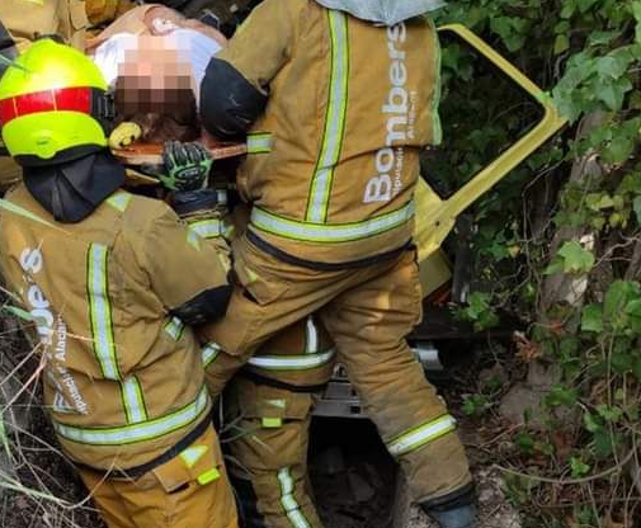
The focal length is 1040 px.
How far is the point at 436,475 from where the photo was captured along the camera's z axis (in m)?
3.64

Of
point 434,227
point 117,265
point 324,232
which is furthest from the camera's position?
point 434,227

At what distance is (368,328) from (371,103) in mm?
828

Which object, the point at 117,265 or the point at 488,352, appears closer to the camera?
the point at 117,265

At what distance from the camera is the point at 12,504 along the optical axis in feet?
10.2

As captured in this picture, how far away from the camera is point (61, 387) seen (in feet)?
9.87

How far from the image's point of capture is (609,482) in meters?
3.54

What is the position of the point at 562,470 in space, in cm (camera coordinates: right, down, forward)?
(85, 72, 370)

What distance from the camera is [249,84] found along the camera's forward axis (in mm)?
3385

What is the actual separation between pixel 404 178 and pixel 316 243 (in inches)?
16.0

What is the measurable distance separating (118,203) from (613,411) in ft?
5.22

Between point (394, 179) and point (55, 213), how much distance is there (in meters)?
1.23

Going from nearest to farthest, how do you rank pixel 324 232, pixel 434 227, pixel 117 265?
pixel 117 265, pixel 324 232, pixel 434 227

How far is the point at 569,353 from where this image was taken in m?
3.55

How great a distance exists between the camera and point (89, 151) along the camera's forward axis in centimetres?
286

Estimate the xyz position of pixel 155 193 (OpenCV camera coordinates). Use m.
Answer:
(-0.57, -0.24, 3.53)

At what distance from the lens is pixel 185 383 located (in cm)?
313

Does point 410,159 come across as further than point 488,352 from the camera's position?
No

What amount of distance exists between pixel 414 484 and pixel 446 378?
1.01 m

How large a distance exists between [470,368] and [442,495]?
1105mm

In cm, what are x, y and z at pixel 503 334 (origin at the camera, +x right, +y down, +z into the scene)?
(79, 31, 459)

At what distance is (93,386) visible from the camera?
3.02 meters

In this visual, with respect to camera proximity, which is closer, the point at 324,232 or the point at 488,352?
the point at 324,232
